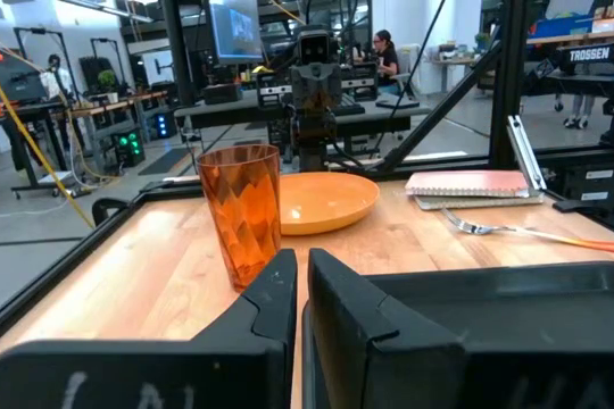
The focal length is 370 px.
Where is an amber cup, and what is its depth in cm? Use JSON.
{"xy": [238, 168], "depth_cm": 35.3}
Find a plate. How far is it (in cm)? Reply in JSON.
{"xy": [329, 199], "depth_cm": 64.8}
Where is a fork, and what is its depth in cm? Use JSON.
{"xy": [475, 228], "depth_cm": 49.8}
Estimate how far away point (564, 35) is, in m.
4.079
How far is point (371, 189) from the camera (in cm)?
60.6
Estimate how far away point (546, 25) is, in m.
4.204
